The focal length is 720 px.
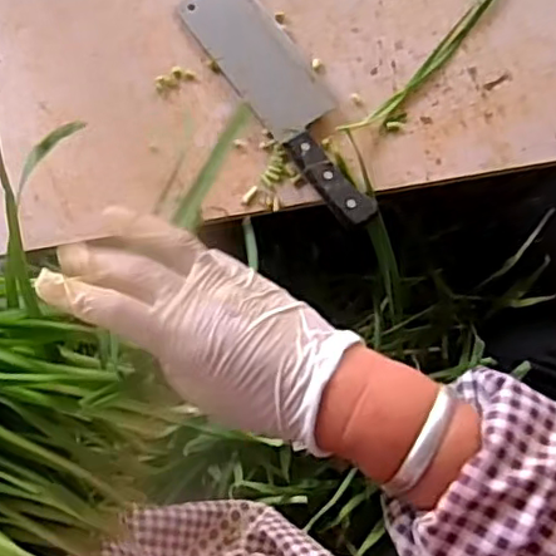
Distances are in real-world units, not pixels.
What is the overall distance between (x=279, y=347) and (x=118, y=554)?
8.57 inches

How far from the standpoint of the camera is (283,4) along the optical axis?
686 mm

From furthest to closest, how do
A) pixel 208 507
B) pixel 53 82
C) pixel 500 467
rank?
pixel 53 82, pixel 208 507, pixel 500 467

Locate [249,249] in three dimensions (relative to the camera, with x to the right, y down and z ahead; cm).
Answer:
(-2.5, -2.4, 59.5)

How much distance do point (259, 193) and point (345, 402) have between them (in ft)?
1.025

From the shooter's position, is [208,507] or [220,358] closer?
[220,358]

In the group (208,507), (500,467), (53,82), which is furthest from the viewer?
(53,82)

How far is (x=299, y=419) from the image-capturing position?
35.2 cm

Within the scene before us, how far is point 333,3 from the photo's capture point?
687mm

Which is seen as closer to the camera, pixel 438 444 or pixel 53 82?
pixel 438 444

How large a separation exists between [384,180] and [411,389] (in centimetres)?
31.2

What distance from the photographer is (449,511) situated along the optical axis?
32.8 centimetres

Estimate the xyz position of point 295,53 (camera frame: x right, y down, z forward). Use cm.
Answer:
(1.5, -20.6, 66.0)

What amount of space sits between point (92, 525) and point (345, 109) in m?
0.425

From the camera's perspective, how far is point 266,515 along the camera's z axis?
1.927ft

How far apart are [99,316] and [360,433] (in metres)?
0.139

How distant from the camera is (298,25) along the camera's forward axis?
680mm

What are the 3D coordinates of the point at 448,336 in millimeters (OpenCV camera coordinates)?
(161, 56, 708)

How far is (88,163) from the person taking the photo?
62.2cm

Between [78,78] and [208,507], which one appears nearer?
[208,507]

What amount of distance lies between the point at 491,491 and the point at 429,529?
0.032m

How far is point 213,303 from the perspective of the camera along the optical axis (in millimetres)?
363

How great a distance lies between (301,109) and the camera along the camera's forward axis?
64.3cm
